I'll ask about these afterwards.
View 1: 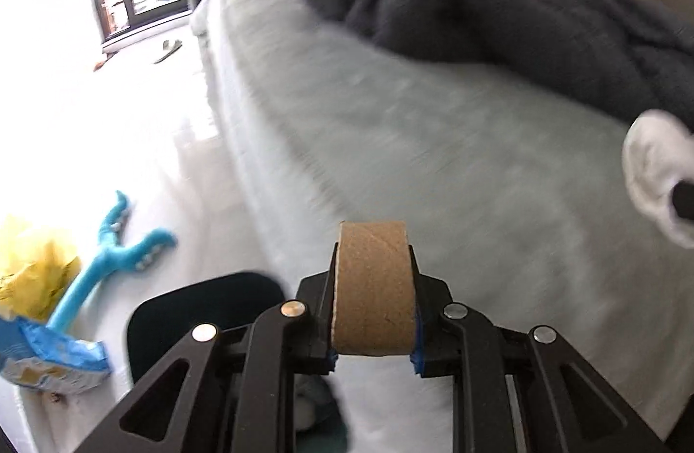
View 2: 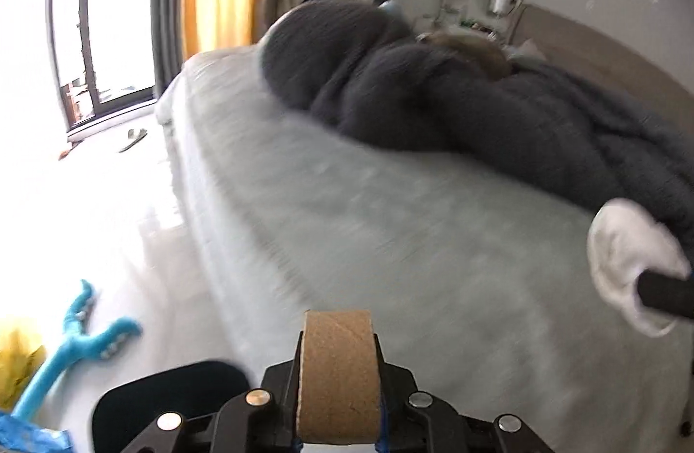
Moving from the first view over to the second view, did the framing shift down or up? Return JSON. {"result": "up"}
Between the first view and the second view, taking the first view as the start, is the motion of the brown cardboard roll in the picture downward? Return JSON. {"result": "yes"}
